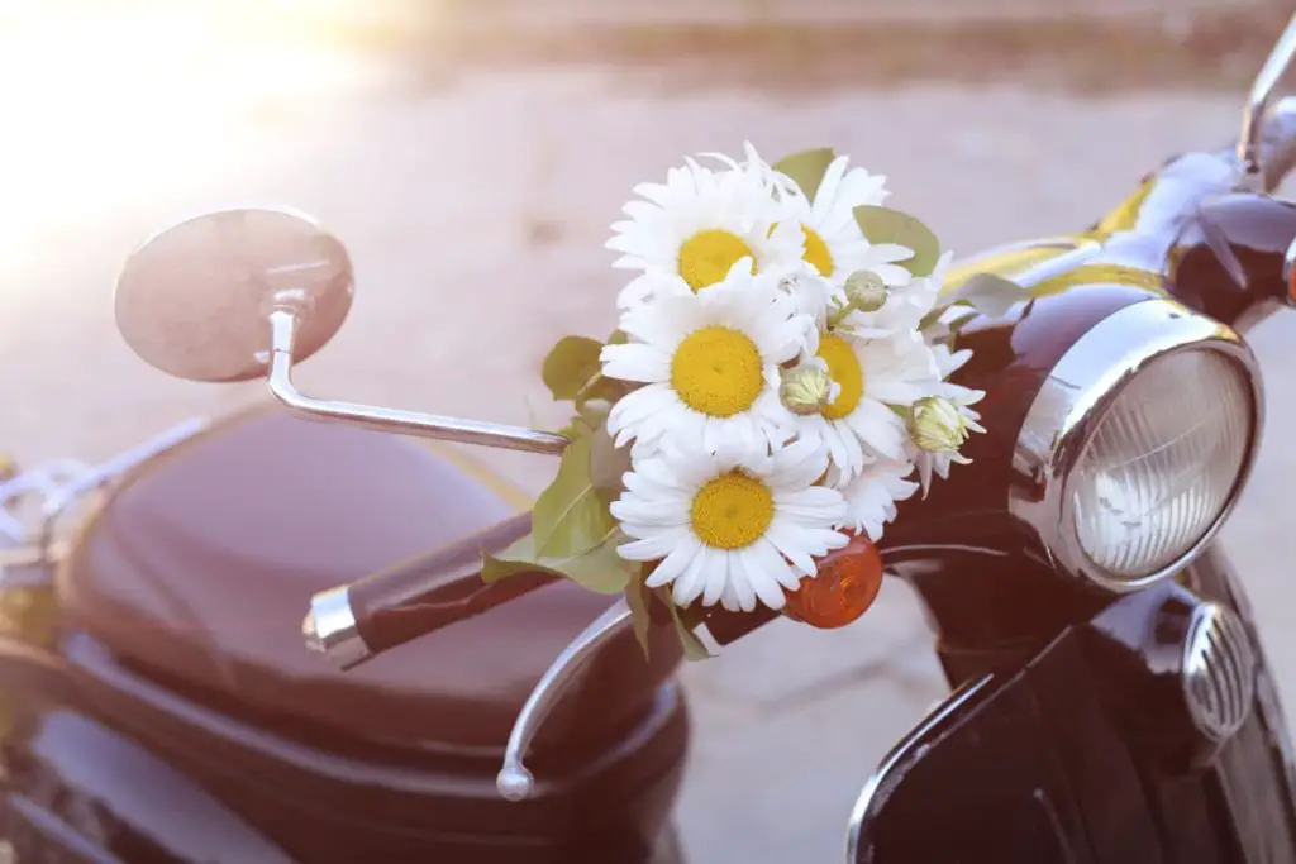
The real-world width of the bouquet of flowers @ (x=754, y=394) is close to 8.8 in.
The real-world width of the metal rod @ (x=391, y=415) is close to 0.4 in.
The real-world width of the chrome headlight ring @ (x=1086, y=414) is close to 5.4 in.
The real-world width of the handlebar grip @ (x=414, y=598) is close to 1.5 in.
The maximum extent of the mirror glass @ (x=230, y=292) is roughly 4.9 in.
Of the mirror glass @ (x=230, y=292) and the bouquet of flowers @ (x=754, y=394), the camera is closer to the bouquet of flowers.
